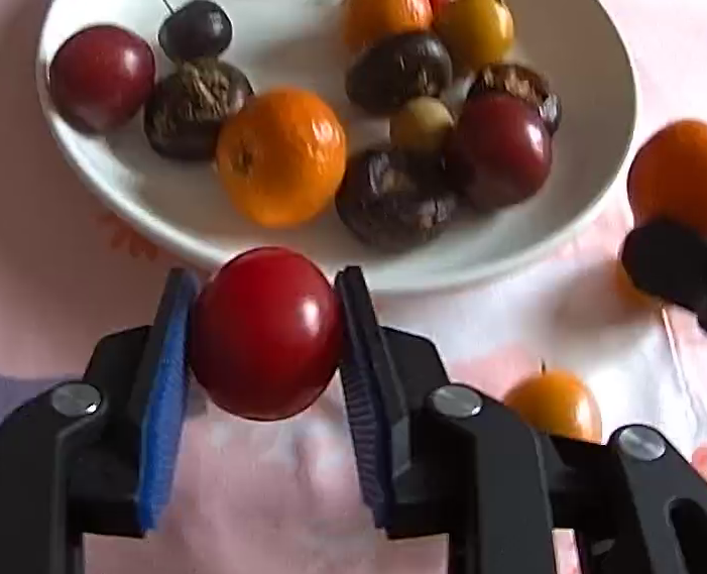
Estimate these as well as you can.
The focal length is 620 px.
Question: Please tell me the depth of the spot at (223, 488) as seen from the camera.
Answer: 18.1 cm.

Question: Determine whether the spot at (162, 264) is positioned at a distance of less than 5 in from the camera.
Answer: No.

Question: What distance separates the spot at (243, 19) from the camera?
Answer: 26.6 cm.

